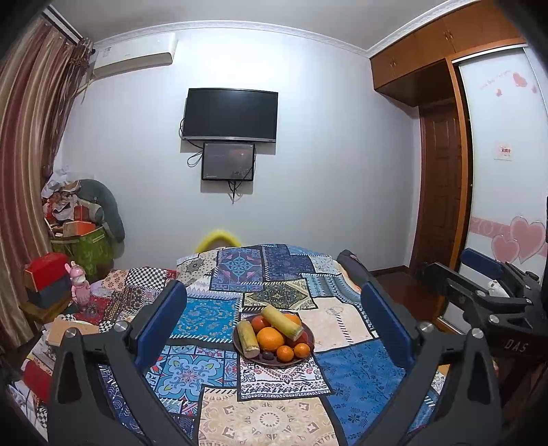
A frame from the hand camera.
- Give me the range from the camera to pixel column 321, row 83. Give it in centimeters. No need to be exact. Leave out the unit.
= 159
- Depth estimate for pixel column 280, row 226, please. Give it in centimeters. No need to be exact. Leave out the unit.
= 176
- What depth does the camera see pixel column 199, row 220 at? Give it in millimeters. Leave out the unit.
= 1592
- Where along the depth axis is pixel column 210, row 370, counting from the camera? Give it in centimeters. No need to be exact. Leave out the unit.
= 33
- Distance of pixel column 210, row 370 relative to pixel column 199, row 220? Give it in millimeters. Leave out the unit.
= 1384
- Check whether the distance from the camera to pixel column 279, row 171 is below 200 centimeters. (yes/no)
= yes
